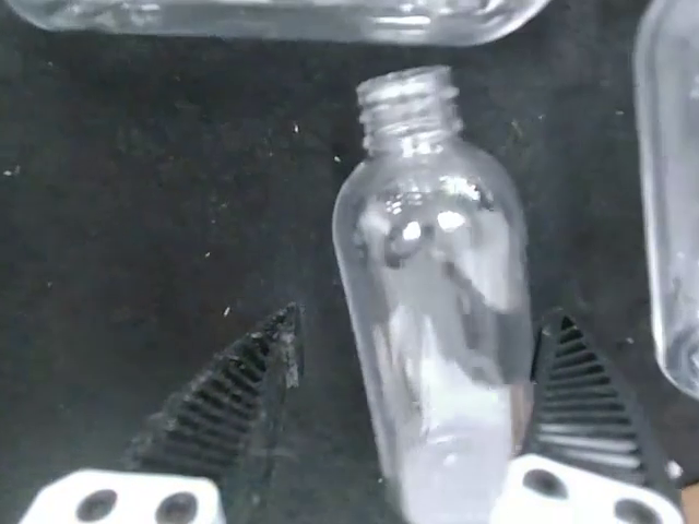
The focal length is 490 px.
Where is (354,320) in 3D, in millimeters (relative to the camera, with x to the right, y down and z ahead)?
(3, 19, 143)

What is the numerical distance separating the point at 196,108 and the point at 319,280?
55 mm

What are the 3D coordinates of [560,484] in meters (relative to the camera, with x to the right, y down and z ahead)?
(0.034, 0.036, 0.078)

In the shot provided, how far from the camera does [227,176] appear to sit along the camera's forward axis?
127 millimetres

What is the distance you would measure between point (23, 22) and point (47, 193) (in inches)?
1.61

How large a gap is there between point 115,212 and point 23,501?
0.122 meters

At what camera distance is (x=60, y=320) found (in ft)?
0.476

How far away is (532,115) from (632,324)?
0.238 ft

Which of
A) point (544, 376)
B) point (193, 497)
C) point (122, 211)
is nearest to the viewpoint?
point (193, 497)

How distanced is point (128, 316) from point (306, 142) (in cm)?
7.3

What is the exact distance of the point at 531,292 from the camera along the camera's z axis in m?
0.142

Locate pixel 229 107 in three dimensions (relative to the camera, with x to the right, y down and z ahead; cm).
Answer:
(-2.8, -3.6, 12.0)

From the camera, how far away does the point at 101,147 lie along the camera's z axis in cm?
12.4

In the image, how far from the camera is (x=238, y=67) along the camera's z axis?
116mm

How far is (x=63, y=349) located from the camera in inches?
5.88

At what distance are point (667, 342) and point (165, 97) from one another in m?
0.158

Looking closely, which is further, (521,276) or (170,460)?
(521,276)

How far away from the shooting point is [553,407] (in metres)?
0.096

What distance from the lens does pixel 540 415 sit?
0.095 m

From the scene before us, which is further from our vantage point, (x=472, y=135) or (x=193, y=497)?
(x=472, y=135)

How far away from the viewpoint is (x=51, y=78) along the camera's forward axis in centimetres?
11.7

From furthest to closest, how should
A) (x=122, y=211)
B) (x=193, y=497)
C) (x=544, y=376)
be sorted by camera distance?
(x=122, y=211), (x=544, y=376), (x=193, y=497)

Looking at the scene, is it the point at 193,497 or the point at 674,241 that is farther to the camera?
the point at 674,241
